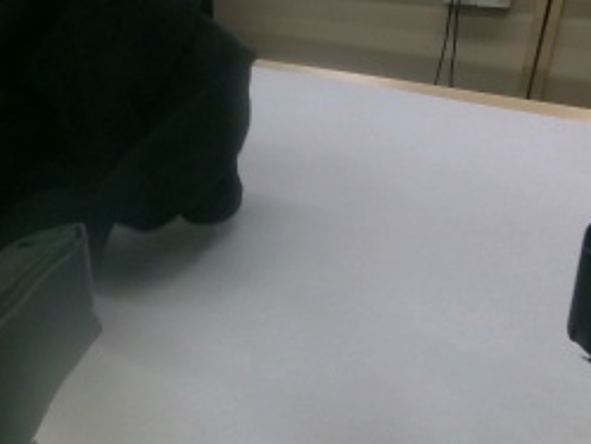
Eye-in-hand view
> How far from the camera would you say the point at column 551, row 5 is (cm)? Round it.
~128 cm.
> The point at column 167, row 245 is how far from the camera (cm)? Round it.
~26 cm.
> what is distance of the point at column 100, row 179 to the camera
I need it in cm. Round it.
~22 cm.
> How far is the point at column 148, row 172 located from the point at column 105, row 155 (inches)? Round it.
~1 in.
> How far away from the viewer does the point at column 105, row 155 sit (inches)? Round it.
~9 in.
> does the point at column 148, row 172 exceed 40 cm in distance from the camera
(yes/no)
No.
